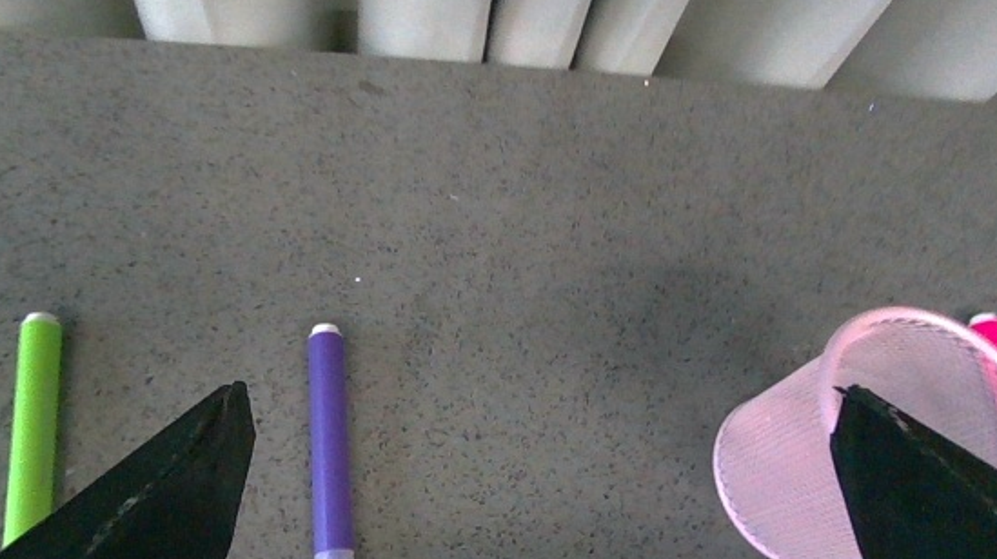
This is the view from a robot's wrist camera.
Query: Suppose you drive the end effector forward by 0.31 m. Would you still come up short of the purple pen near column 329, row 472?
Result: no
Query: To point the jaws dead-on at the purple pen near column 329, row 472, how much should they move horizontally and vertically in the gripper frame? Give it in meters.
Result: 0.067 m left and 0.152 m down
